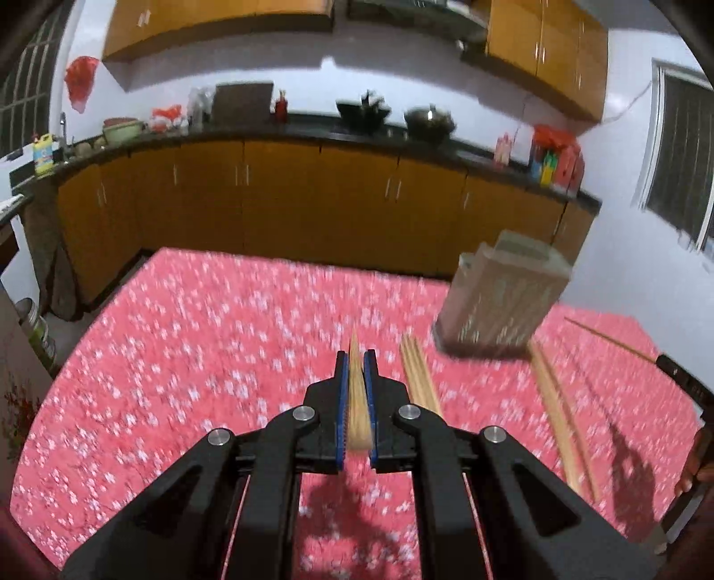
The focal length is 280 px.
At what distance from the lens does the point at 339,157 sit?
1198 millimetres

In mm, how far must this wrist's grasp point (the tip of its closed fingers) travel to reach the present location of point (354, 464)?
126

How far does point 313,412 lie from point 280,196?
136.7 cm

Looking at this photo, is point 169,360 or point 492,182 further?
point 492,182

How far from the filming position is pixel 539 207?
136.8cm

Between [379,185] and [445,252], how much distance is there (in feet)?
1.82

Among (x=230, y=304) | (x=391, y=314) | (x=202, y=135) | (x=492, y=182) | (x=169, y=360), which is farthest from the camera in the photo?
(x=492, y=182)

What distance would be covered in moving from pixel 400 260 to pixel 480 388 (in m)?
1.31

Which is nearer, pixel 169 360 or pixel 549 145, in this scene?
pixel 169 360

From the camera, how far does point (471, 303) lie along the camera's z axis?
10.63 inches

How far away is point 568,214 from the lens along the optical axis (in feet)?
4.55

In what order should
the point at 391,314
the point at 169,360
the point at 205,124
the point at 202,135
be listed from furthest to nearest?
1. the point at 205,124
2. the point at 202,135
3. the point at 391,314
4. the point at 169,360

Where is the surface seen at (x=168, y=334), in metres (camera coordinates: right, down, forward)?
(-0.216, 0.052, 0.262)

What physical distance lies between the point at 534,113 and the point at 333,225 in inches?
72.42

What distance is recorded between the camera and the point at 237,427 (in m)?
0.20

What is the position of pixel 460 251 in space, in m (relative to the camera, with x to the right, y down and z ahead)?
(0.613, -0.226, 1.535)

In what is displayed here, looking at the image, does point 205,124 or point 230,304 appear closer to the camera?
point 230,304

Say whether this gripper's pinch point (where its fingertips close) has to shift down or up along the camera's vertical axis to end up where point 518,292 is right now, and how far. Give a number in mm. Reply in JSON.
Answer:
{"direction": "up", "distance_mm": 31}

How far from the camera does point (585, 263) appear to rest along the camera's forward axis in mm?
1522

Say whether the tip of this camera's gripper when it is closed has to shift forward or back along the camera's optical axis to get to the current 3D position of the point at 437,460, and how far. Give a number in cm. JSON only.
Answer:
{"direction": "back", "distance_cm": 7.8}

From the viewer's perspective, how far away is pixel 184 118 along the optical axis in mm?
1337

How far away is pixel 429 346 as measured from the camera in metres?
0.32

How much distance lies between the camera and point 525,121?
1.52m

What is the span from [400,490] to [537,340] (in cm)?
32.2

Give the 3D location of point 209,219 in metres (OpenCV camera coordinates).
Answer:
(-0.799, -0.384, 1.317)

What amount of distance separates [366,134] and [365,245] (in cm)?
61.1

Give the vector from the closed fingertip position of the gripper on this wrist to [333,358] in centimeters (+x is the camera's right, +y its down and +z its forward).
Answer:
(-2.4, 3.9, 15.6)
